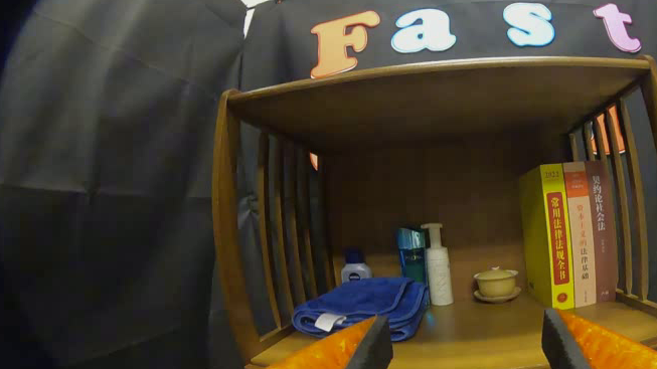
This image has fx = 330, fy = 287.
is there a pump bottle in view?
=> yes, a white one
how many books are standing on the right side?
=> there are three books.
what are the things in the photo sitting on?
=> a wooden shelf
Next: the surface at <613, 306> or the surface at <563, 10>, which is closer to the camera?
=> the surface at <613, 306>
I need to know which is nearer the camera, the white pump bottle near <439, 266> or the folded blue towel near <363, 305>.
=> the folded blue towel
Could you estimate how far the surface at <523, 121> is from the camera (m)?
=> 0.493 m
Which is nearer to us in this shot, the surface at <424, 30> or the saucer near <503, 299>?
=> the saucer near <503, 299>
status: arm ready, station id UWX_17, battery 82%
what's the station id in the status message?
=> the station id is UWX_17.
